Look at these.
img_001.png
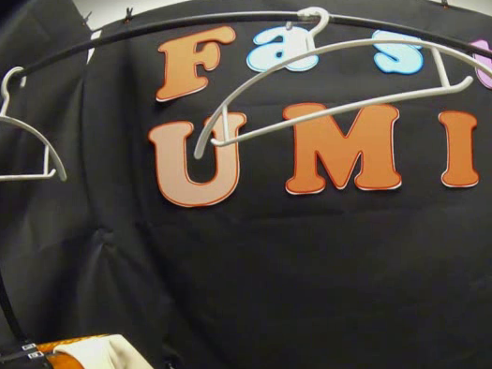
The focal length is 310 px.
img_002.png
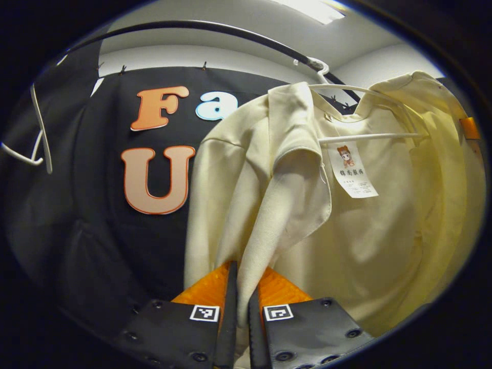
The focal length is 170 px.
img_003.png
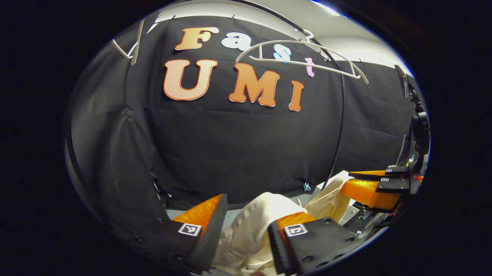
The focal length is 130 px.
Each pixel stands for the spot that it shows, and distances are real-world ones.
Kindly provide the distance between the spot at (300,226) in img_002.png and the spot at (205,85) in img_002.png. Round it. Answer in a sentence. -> The spot at (205,85) in img_002.png lies at a distance from the spot at (300,226) in img_002.png of about 0.96 metres.
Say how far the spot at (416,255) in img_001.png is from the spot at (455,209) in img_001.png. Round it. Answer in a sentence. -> The spot at (455,209) in img_001.png lies at a distance from the spot at (416,255) in img_001.png of about 0.25 metres.
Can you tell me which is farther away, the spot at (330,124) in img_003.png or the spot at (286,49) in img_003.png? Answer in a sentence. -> Seen from the camera, of the spot at (330,124) in img_003.png and the spot at (286,49) in img_003.png the further one is the spot at (330,124) in img_003.png.
